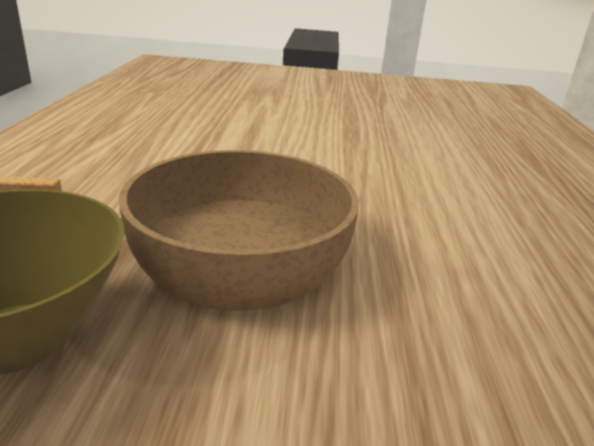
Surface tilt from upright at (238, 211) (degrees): 90 deg
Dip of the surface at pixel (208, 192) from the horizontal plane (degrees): 70 deg
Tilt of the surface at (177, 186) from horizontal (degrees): 80 deg
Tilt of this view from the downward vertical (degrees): 61 deg
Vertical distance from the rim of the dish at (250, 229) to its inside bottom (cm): 3 cm
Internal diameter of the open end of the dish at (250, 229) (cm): 12 cm
